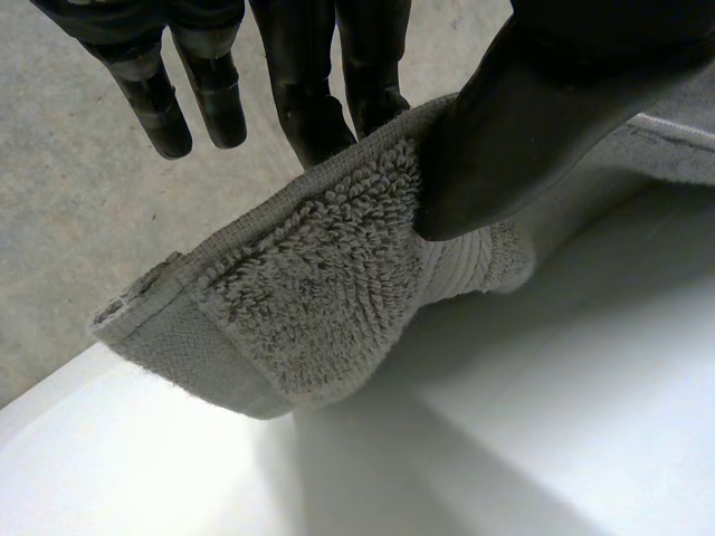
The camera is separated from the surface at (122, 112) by 22.8 inches.
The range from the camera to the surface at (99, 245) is 23.7 inches.
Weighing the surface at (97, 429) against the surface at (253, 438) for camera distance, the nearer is the surface at (253, 438).
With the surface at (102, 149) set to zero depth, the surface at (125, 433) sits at -8.4 inches.
